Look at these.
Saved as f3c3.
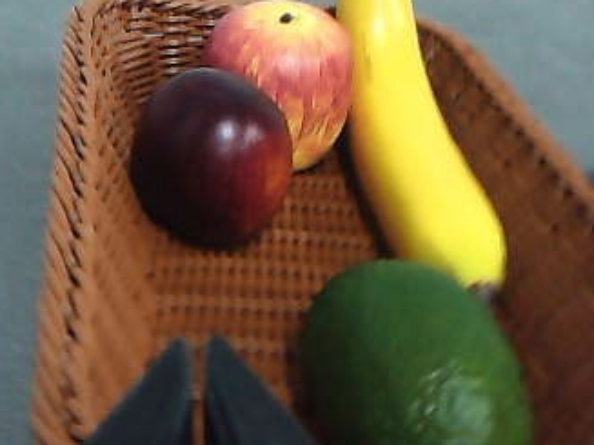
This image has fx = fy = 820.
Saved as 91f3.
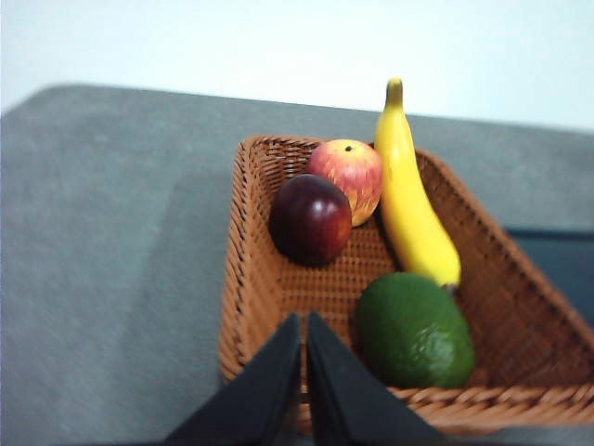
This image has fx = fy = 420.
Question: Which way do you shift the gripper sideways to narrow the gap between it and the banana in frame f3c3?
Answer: right

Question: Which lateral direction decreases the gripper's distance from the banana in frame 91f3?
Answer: right

